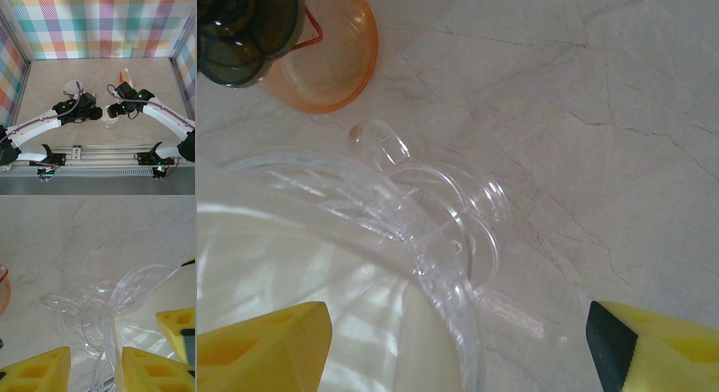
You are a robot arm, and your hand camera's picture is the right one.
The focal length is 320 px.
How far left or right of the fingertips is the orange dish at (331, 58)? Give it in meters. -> 0.102 m to the left
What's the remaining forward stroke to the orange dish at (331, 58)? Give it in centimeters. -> 21.5 cm
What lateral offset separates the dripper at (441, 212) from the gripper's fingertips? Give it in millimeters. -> 12 mm to the left
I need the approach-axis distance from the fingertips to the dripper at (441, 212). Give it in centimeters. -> 15.5 cm
